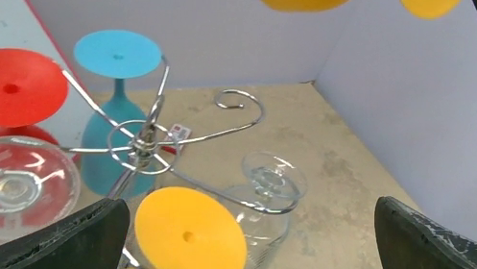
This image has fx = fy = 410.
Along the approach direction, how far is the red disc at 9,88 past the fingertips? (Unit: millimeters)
About 142 millimeters.
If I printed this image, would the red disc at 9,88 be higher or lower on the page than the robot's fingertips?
Higher.
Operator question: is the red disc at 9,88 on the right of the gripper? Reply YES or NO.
NO
